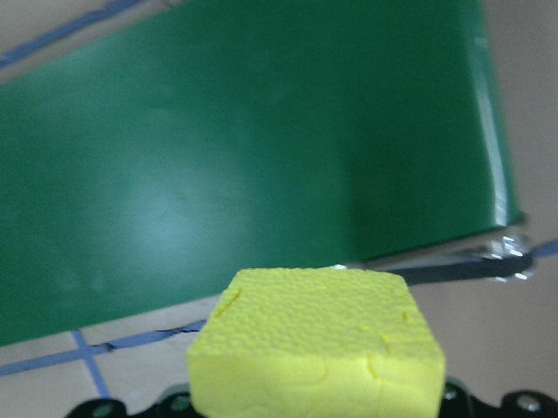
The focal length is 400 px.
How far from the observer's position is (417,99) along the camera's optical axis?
0.187m

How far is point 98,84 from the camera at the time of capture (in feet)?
0.698

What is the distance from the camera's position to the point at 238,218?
216 mm

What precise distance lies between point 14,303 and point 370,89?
0.251m

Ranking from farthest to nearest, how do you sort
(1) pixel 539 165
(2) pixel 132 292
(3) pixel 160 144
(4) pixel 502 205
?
(1) pixel 539 165
(2) pixel 132 292
(3) pixel 160 144
(4) pixel 502 205

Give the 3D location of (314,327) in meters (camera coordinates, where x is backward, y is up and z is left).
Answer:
(-0.107, -0.032, -0.008)

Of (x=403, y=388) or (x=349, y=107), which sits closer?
(x=403, y=388)

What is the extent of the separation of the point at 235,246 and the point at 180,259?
34 mm

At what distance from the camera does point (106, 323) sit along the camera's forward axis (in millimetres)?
340

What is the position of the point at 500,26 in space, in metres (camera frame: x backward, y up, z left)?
(-0.244, 0.111, -0.133)

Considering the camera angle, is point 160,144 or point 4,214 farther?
point 4,214

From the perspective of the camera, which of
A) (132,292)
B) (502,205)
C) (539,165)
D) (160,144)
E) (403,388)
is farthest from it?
(539,165)

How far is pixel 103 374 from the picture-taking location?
35.4cm

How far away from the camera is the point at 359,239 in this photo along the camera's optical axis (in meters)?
0.207

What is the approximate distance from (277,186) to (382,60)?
7.8 centimetres

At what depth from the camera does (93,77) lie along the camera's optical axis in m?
0.212

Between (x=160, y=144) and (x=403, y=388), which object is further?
(x=160, y=144)

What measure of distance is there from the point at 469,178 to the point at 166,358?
0.905ft

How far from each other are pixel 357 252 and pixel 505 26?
168mm

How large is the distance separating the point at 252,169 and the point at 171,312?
17.2 cm

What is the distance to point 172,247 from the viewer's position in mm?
228

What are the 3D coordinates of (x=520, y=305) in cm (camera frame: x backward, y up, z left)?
(-27.9, -6.7, -16.5)

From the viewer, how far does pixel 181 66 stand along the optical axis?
0.203 meters
